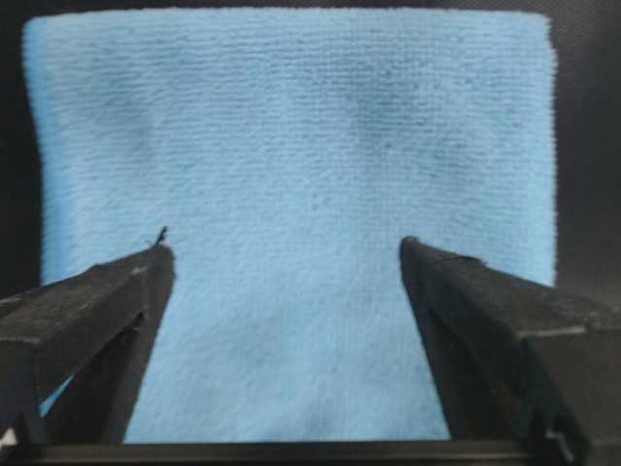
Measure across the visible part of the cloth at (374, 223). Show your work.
Real span: about 14.6 cm
Endpoints: (44, 226), (555, 222)
Span in the image = sqrt((555 - 44)^2 + (226 - 222)^2) = 511 px
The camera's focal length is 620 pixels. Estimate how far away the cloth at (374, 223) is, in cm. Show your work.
Depth = focal length * real span / span in the image = 620 * 14.6 / 511 = 17.7 cm
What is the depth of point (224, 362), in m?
0.18
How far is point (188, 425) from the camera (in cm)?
18.6
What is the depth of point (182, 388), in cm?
18.5
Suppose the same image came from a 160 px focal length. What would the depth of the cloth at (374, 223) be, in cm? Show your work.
Depth = focal length * real span / span in the image = 160 * 14.6 / 511 = 4.6 cm
